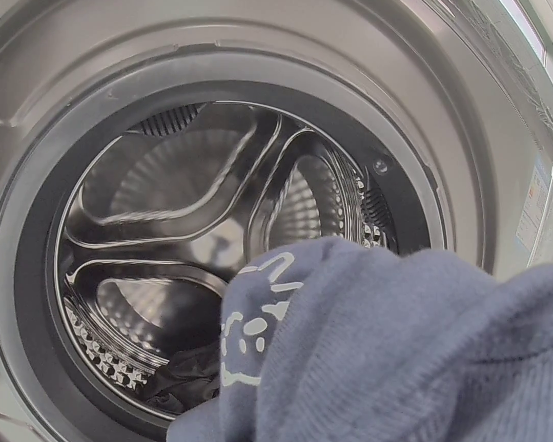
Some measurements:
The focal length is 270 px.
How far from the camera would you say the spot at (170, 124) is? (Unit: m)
Roughly 0.180 m.
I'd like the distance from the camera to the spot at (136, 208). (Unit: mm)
I'd say 390 mm.
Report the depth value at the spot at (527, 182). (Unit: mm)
Roughly 208 mm.
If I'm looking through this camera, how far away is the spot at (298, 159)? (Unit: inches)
Roughly 18.1 in.
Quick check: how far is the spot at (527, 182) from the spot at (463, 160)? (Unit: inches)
Straight line: 4.6 in.
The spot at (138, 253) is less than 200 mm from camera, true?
No.
